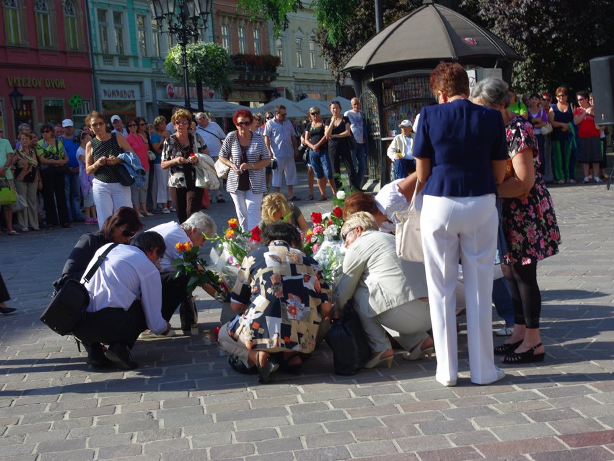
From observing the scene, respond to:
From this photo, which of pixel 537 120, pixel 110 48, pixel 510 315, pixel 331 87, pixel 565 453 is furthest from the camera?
pixel 331 87

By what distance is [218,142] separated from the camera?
17.2 m

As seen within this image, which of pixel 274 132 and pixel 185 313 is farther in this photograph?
pixel 274 132

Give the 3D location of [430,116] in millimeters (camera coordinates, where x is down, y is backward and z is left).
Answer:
(-677, -5435, -733)

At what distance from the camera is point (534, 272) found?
607 cm

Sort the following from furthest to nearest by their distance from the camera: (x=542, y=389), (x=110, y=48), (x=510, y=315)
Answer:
(x=110, y=48), (x=510, y=315), (x=542, y=389)

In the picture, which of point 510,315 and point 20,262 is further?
point 20,262

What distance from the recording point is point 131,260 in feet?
22.0

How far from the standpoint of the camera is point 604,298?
787cm

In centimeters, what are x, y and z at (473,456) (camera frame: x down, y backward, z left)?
(109, -443, -80)

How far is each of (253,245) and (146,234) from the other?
84cm

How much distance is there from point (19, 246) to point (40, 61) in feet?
87.7

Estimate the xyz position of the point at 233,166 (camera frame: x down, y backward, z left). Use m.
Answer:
(-0.77, -11.03, 0.88)

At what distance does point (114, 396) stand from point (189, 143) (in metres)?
6.17

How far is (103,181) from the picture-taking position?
35.0ft

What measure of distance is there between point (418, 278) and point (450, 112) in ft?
4.46

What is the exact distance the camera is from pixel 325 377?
6.18 m

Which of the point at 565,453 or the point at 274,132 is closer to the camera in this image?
the point at 565,453

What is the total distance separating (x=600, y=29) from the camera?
918 inches

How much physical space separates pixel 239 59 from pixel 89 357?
4822 cm

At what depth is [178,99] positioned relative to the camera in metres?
47.1

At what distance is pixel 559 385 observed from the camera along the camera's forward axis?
5558 mm

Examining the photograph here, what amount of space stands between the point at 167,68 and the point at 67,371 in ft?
104
